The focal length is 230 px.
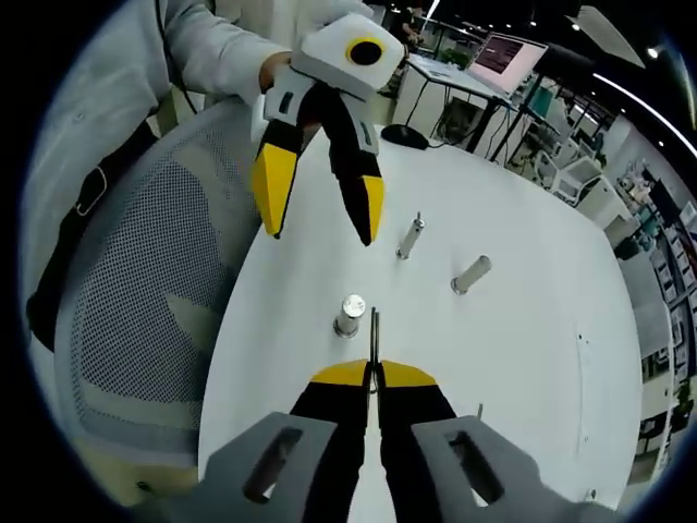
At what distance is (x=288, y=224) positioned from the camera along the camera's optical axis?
0.297 metres

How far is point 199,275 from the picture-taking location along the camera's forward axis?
227mm

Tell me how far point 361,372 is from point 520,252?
401 mm

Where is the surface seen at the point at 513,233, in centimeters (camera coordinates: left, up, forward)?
(-29.8, 5.9, 38.4)

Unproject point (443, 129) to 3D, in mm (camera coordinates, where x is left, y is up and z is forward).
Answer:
(-871, 1441, 2064)

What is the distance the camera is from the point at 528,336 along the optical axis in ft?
0.890

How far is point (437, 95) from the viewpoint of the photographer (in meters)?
1.408

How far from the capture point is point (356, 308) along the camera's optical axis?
0.631 feet

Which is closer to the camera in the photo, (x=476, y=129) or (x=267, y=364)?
(x=267, y=364)

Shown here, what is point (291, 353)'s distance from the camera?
21.5 centimetres

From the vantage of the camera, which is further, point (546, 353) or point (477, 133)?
point (477, 133)

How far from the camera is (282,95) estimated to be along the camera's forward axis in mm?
115

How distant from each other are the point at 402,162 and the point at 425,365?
367mm

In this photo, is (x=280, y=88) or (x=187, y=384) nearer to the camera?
(x=280, y=88)

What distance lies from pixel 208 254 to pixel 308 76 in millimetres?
225

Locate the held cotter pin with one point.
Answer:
(374,332)

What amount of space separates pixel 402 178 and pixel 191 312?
0.392 meters

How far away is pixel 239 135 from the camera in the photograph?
255 millimetres
